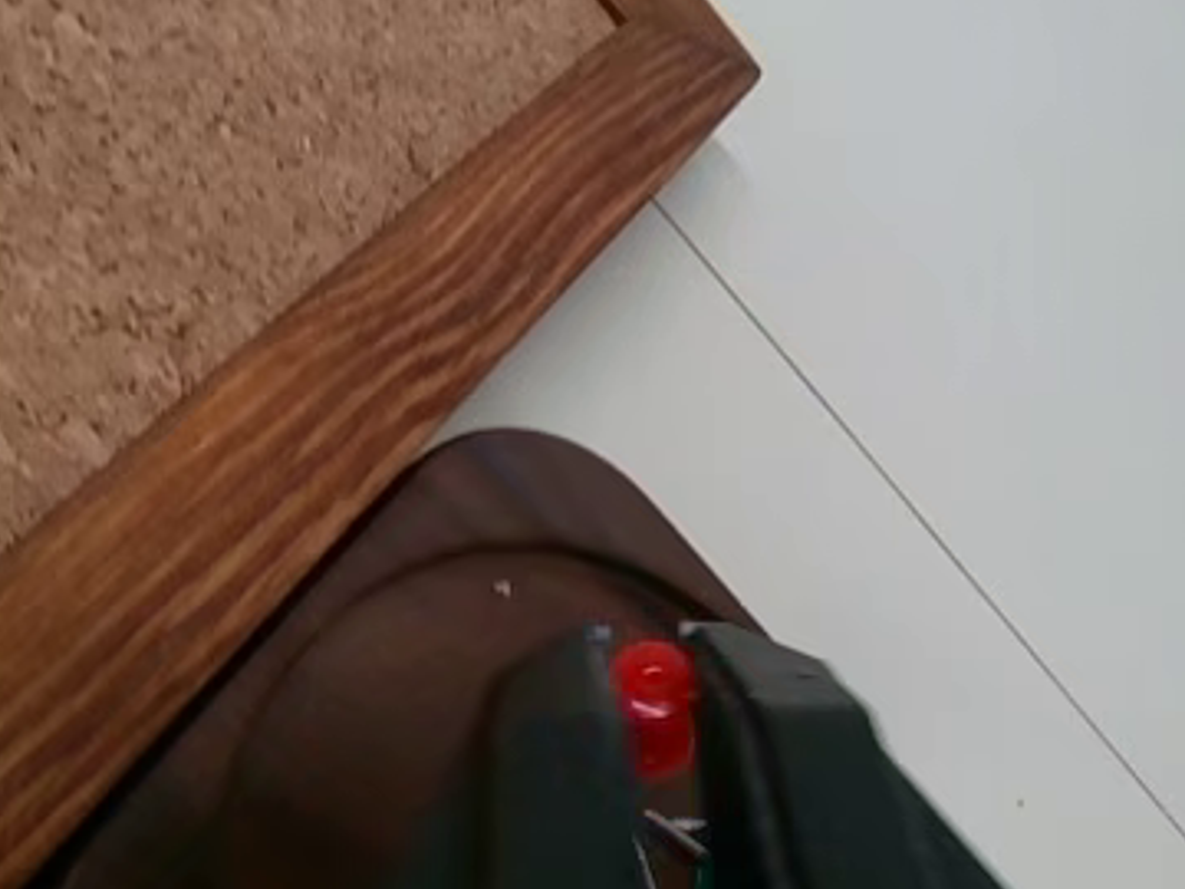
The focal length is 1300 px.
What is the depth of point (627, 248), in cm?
18.3
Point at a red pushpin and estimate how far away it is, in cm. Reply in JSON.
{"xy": [650, 670], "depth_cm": 9.8}
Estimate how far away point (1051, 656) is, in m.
0.221
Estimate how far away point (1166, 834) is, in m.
0.226
